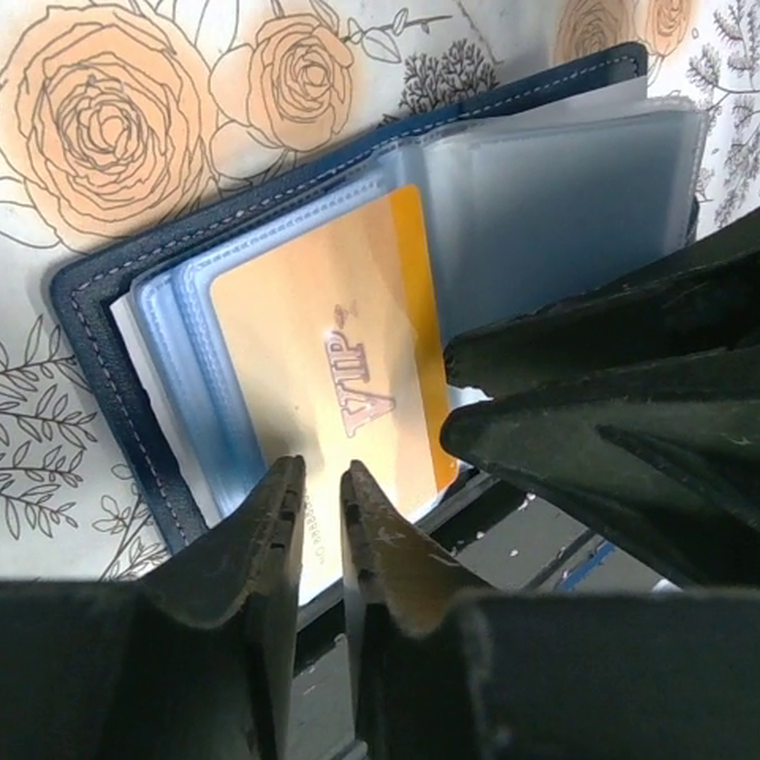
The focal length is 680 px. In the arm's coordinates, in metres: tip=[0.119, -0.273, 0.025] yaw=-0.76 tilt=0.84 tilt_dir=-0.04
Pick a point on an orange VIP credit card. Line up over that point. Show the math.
Orange VIP credit card: at (336, 349)
Where the gripper would land: (275, 447)
Error right in the picture: about 0.008 m
Error up in the picture: about 0.025 m
Picture right, in the arm's axes = (cos(yaw), sin(yaw)) = (cos(-0.76), sin(-0.76)) = (0.725, -0.689)
Picture up, in the arm's axes = (-sin(yaw), cos(yaw)) = (0.689, 0.725)
Move = error right * picture right + error up * picture up = 0.008 * (0.725, -0.689) + 0.025 * (0.689, 0.725) = (0.023, 0.013) m
New position = tip + move = (0.119, -0.273) + (0.023, 0.013) = (0.142, -0.260) m
Length of the move = sqrt(0.023^2 + 0.013^2) = 0.026 m
Lined up already (within 0.02 m)? 0.026 >= 0.02, so no
